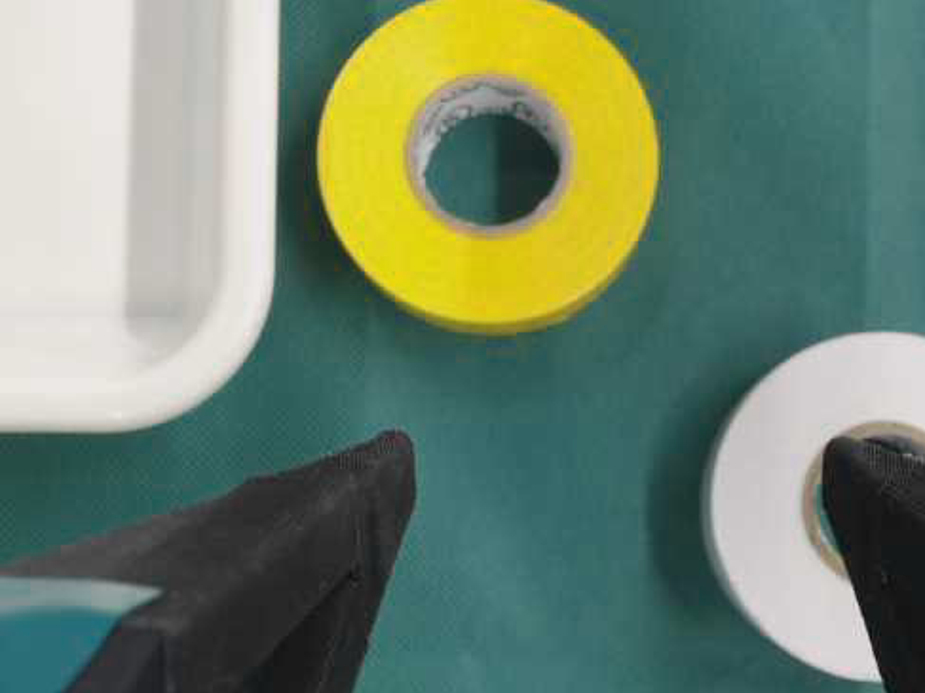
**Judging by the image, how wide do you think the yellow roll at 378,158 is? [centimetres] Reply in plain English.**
From the image, the width of the yellow roll at 378,158 is estimated at 7.5cm.

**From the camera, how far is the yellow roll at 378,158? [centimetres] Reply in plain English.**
The distance between the camera and the yellow roll at 378,158 comes out to 26.0cm.

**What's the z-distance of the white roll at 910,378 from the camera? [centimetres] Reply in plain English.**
The z-distance from the camera to the white roll at 910,378 is 26.3cm.

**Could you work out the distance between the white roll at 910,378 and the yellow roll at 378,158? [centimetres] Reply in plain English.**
Between the white roll at 910,378 and the yellow roll at 378,158, the distance is 12.4cm.

